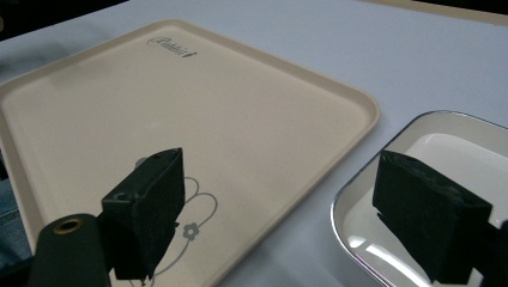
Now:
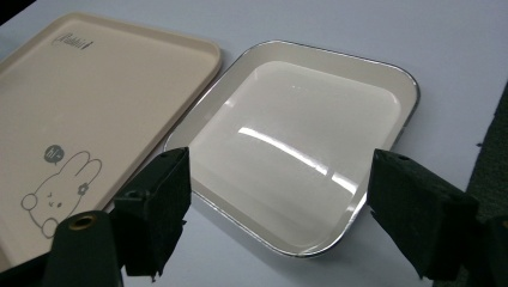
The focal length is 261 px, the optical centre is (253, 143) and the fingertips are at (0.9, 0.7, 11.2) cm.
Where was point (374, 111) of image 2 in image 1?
out of view
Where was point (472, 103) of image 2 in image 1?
out of view
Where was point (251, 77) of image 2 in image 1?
[415, 147]
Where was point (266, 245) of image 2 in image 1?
out of view
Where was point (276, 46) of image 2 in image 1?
[454, 117]
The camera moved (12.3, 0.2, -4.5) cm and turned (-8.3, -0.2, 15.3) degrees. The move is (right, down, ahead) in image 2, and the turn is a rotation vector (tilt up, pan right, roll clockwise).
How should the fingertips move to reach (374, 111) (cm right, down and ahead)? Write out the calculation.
Same point in image 1: out of view, so can't triangulate
Estimated depth ≈ 18.9 cm
Right of the camera = (x - centre x) · depth / focal length = (374 - 253) · 18.9 / 261 = 8.8 cm
Down from the camera = (y - centre y) · depth / focal length = (111 - 143) · 18.9 / 261 = -2.3 cm
From the fingertips = (right, down, depth) - fingertips = (8.8, -2.3, 18.9) - (0.9, 0.7, 11.2) = (7.9, -3.0, 7.7) cm
Between the fingers? no
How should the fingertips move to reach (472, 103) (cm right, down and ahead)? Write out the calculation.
Same point in image 1: out of view, so can't triangulate
Estimated depth ≈ 17.5 cm
Right of the camera = (x - centre x) · depth / focal length = (472 - 253) · 17.5 / 261 = 14.7 cm
Down from the camera = (y - centre y) · depth / focal length = (103 - 143) · 17.5 / 261 = -2.7 cm
From the fingertips = (right, down, depth) - fingertips = (14.7, -2.7, 17.5) - (0.9, 0.7, 11.2) = (13.8, -3.4, 6.3) cm
Between the fingers? no
